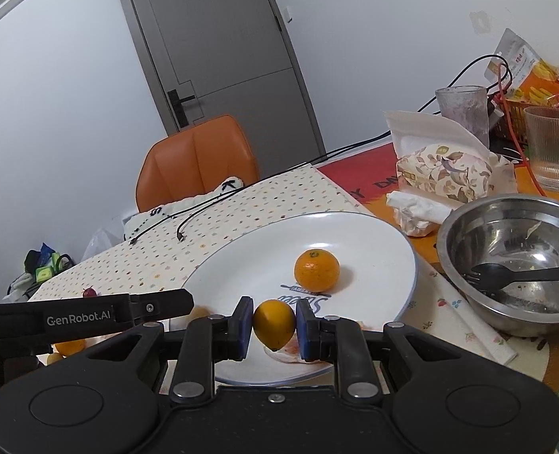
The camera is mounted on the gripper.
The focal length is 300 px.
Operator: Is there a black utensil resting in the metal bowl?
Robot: Yes, a black utensil is resting in the metal bowl.
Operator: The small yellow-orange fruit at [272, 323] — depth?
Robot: 0.119 metres
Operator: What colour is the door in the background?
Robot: The door is grey.
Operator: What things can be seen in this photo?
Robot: Gripper, plate, orange fruits, metal bowl, black utensil, glasses, tissues, cables, chair, table, door
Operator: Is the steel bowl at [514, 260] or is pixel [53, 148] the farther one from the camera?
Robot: pixel [53, 148]
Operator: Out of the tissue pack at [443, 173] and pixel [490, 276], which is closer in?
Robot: pixel [490, 276]
